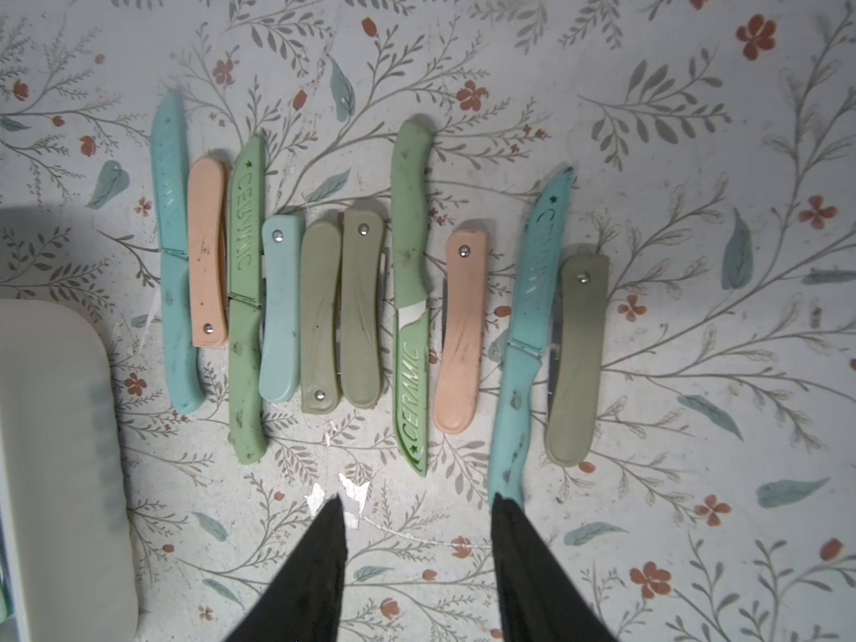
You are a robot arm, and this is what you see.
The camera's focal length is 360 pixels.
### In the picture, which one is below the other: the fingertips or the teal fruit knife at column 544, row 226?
The fingertips

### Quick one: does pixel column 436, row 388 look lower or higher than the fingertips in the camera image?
Higher

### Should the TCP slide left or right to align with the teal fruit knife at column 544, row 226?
Right

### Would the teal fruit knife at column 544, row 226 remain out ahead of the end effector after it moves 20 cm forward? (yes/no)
No

